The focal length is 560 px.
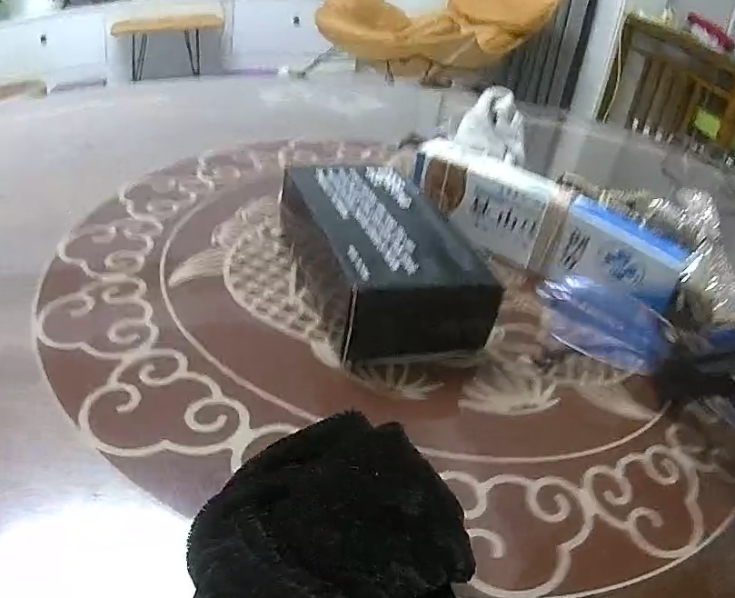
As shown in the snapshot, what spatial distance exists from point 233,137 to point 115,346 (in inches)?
9.62

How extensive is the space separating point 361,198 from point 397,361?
0.245 ft

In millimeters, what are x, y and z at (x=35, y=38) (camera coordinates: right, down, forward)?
(-1558, -1426, 2230)

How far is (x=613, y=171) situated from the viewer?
1.650 ft

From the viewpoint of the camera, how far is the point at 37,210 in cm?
28.5

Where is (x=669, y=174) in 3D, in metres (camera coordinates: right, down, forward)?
(0.339, -0.160, 0.563)

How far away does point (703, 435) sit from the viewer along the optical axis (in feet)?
0.68

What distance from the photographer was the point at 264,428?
17.1cm

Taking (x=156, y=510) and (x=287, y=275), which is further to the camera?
(x=287, y=275)

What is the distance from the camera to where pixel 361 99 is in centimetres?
52.0

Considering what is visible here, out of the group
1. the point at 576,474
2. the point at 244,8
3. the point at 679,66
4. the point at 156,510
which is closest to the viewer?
the point at 156,510

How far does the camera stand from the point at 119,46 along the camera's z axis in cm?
233.2

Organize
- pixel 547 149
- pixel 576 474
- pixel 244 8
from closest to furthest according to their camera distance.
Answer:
pixel 576 474 < pixel 547 149 < pixel 244 8

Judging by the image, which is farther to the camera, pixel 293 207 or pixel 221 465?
pixel 293 207

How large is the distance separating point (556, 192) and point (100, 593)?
25.4cm

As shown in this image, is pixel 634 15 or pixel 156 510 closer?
pixel 156 510

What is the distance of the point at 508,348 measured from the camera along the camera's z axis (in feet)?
0.74

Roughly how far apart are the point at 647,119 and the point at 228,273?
235.9 cm

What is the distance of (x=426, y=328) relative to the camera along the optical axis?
7.85 inches

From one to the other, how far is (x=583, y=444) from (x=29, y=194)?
33.4 centimetres

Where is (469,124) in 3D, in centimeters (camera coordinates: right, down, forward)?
(6.4, -11.2, 33.8)

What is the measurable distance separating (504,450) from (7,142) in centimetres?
44.2

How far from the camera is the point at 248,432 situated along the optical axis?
0.553 feet
